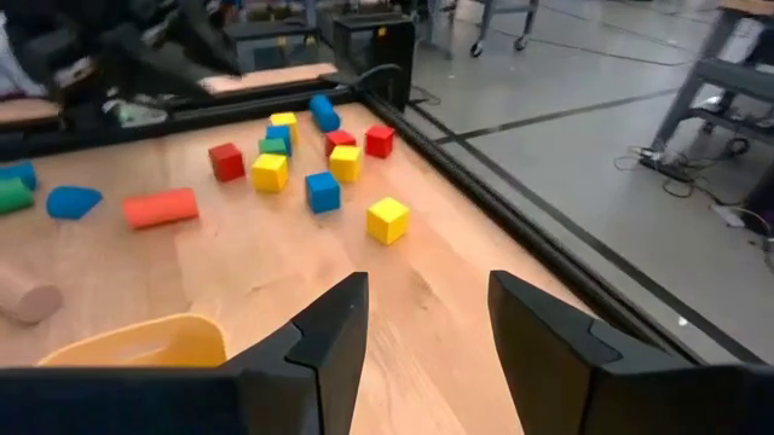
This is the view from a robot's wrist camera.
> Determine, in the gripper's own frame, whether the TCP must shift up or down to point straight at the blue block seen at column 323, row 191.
Go down.
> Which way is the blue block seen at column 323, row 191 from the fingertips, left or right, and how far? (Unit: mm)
From here, 79 millimetres left.
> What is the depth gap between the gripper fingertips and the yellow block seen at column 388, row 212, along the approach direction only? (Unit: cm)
25.7 centimetres or so.
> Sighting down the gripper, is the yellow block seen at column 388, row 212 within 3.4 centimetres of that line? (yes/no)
no
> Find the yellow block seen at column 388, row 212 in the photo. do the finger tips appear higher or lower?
In the photo, the finger tips appear lower than the yellow block seen at column 388, row 212.
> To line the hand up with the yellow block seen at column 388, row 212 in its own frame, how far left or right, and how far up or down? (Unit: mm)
You'd move 12 millimetres left and 70 millimetres down.
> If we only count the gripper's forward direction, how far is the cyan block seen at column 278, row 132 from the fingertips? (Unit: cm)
About 39.2 centimetres.
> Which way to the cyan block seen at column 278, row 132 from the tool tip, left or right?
Left, no doubt.
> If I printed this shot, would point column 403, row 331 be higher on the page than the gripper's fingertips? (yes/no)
No.
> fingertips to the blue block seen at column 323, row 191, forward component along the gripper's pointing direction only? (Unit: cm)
28.7 centimetres more.
